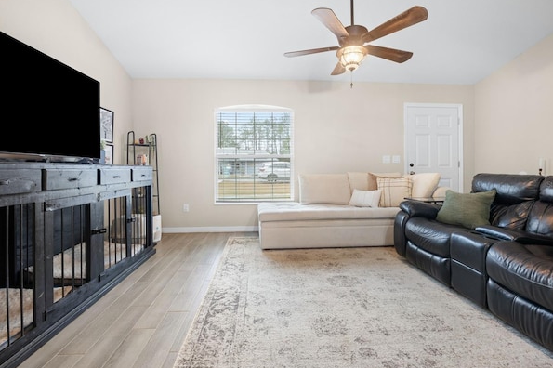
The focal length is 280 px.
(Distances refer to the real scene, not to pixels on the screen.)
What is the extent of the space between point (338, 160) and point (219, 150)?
2.01 meters

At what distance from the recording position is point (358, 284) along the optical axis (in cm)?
243

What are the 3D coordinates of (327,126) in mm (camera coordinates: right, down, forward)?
(865, -961, 4705)

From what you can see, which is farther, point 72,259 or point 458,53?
point 458,53

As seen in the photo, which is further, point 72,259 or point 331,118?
point 331,118

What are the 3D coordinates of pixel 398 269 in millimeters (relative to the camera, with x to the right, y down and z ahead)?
(1226, 865, 2791)

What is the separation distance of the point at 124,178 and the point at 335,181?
286 cm

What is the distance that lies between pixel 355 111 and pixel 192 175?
292 cm

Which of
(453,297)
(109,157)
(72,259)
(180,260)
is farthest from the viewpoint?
(109,157)

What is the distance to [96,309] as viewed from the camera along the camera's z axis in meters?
2.09

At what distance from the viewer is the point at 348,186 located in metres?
4.34

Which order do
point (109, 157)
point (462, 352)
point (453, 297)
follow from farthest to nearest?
1. point (109, 157)
2. point (453, 297)
3. point (462, 352)

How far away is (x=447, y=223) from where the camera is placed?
2.73m

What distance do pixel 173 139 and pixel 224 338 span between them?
3.58 metres

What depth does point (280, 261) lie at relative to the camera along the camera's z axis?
311 centimetres

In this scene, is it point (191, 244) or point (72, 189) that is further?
point (191, 244)

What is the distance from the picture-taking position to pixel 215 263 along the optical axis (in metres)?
3.08

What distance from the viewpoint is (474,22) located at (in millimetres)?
3421

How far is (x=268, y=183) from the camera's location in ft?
15.6

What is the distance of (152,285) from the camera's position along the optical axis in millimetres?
2507

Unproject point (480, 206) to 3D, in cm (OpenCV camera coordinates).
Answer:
(195, 22, 264)

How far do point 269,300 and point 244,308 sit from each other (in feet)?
0.72

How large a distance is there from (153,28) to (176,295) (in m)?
3.15
